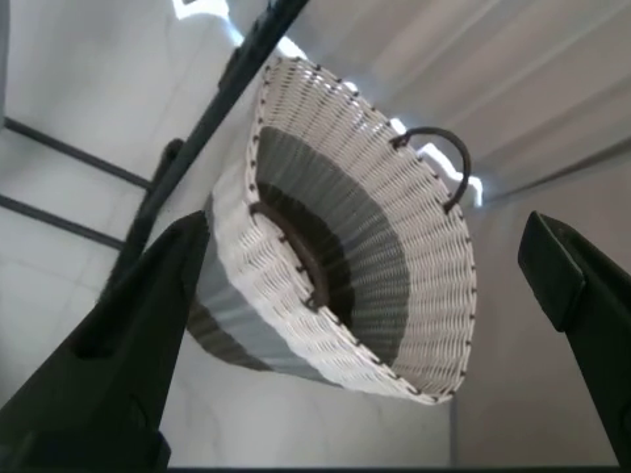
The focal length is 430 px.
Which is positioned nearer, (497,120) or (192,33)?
(192,33)

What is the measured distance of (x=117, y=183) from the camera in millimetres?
878

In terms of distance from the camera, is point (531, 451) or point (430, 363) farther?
point (531, 451)

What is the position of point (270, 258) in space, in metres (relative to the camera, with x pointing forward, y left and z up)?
(0.510, 0.053, -0.025)

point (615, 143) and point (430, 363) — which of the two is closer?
point (430, 363)

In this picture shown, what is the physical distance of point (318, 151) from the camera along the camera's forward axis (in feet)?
2.553

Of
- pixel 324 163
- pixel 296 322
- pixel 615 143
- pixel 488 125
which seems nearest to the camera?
pixel 296 322

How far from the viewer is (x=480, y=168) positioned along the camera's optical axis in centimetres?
158.3

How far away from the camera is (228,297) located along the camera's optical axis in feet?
2.090

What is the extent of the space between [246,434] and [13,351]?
1.451ft

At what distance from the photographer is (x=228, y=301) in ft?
2.112

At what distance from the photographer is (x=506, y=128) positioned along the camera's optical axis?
139.4 cm

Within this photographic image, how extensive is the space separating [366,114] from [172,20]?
0.688m

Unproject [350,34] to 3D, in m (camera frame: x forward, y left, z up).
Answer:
(1.207, -0.102, 0.582)

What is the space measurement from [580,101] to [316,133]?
0.980m

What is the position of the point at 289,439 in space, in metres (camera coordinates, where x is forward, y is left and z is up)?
(0.915, 0.054, -0.438)

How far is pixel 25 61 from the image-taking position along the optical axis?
0.851 meters

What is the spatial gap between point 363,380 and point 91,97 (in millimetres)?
795

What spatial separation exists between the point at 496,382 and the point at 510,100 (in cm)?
85.4

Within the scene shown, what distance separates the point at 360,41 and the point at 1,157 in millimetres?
927

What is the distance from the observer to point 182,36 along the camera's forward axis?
3.551ft

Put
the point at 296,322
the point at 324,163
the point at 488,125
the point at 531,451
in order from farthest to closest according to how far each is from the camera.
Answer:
the point at 488,125 → the point at 531,451 → the point at 324,163 → the point at 296,322

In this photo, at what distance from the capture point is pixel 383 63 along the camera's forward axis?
49.97 inches
